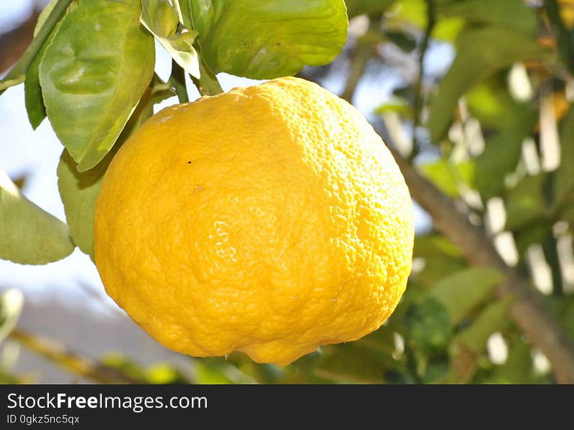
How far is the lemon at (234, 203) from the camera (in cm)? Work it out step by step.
Edge pixels: (94, 221), (413, 221)
Actual size ≈ 9.6 cm
Size in pixels = 413 − 94 = 319 px
Focal length ≈ 1840 px
Distance from the camera = focal length × actual size / size in pixels = 1840 × 9.6 / 319 = 55.4 cm
